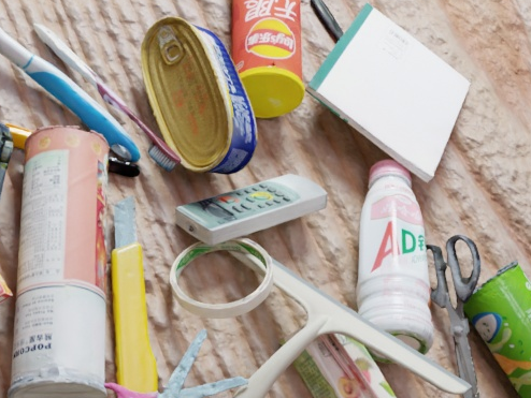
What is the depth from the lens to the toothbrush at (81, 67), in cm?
86.9
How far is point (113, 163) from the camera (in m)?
0.829
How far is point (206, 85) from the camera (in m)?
0.855
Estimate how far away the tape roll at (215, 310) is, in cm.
82.0
